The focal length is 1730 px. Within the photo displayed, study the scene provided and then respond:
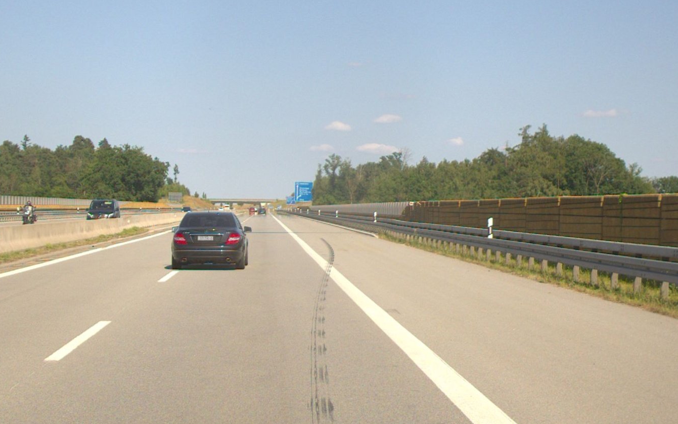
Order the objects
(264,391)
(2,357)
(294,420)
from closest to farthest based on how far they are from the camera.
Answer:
(294,420), (264,391), (2,357)

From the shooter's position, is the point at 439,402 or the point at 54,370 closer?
the point at 439,402

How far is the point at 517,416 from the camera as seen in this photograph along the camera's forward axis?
12758 millimetres

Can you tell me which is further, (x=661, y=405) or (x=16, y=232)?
(x=16, y=232)

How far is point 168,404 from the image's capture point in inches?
522

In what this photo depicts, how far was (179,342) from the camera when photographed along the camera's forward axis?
1909 cm

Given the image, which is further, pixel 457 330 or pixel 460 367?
pixel 457 330

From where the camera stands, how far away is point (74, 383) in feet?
48.2

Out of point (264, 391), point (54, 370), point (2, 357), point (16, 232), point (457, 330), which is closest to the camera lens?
point (264, 391)

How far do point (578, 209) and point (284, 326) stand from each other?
1001 inches

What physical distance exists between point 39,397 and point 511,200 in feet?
155

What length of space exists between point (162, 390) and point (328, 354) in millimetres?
3799

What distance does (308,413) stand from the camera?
12.7 m

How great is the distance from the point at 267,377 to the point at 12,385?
7.55 feet

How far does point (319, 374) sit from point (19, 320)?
8.07 m

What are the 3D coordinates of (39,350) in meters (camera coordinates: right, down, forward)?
(-3.11, 1.44, 17.96)

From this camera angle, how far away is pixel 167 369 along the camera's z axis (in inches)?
631

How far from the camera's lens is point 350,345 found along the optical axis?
62.0 feet

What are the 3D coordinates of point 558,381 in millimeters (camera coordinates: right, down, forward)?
(1929, 1482, 15252)

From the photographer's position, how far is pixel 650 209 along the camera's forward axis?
37300mm

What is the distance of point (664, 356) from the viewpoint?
17800mm

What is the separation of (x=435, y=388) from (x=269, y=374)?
68.8 inches

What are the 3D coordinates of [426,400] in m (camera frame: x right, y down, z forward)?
(0.70, 1.49, 13.82)
